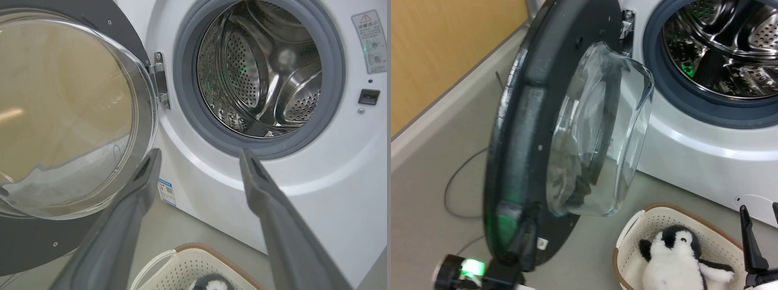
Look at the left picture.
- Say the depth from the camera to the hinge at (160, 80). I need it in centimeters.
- Approximately 48.6 cm.
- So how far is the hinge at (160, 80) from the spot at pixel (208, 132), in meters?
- Approximately 0.173 m.
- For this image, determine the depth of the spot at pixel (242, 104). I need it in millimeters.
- Approximately 796 mm.
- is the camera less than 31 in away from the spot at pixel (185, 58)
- Yes.
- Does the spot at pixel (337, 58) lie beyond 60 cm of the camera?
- No.
